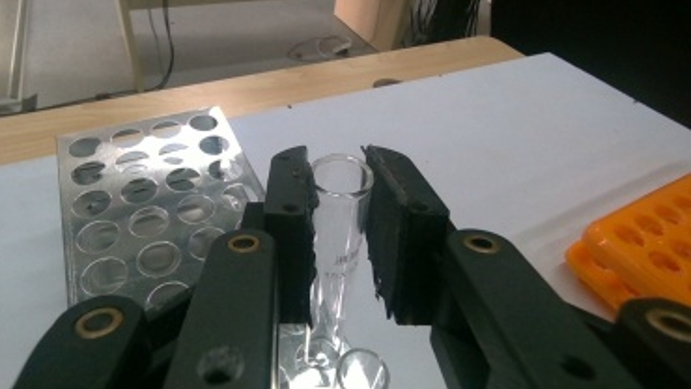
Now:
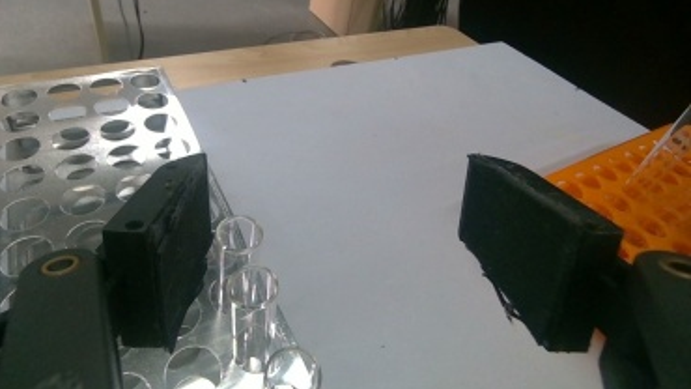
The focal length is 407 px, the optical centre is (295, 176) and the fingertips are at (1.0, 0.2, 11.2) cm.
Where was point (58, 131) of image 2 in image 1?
[126, 180]
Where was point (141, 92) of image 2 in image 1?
[201, 135]
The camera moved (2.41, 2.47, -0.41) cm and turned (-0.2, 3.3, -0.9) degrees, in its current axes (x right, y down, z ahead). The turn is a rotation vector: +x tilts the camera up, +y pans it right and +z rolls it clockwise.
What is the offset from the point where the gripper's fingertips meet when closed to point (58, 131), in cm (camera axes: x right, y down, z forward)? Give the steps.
Same point in image 1: (126, 180)
Lens distortion: small
Corrected for the turn = (126, 180) rotated by (0.2, -3.3, 0.9) degrees = (98, 176)
Parallax in y = 176 - 131 = 45 px
Pixels from centre = 176 - 176 = 0 px
Depth = (focal length · move down - pixels from centre · move ahead) / parallax = (407 · 2.47 - 0 · (-0.41)) / 45 = (1005.29 - 0) / 45 = 1005.29 / 45 = 22.3 cm
Right of the camera = (x - centre x) · depth / focal length = (58 - 295) · 22.3 / 407 = -13.0 cm
Down from the camera = (y - centre y) · depth / focal length = (131 - 176) · 22.3 / 407 = -2.5 cm
Offset = (right, down, depth) - fingertips = (-13.0, -2.5, 22.3) - (1.0, 0.2, 11.2) = (-14.0, -2.7, 11.1) cm
Between the fingers? no
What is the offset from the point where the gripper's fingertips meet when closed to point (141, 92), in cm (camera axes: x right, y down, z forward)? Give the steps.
Same point in image 1: (201, 135)
Lens distortion: small
Corrected for the turn = (201, 135) rotated by (0.2, -3.3, 0.9) degrees = (177, 131)
Parallax in y = 131 - 92 = 39 px
Pixels from centre = 131 - 176 = -45 px
Depth = (focal length · move down - pixels from centre · move ahead) / parallax = (407 · 2.47 - (-45) · (-0.41)) / 39 = (1005.29 - 18.45) / 39 = 986.84 / 39 = 25.3 cm
Right of the camera = (x - centre x) · depth / focal length = (141 - 295) · 25.3 / 407 = -9.6 cm
Down from the camera = (y - centre y) · depth / focal length = (92 - 176) · 25.3 / 407 = -5.2 cm
Offset = (right, down, depth) - fingertips = (-9.6, -5.2, 25.3) - (1.0, 0.2, 11.2) = (-10.6, -5.4, 14.1) cm
Between the fingers? no
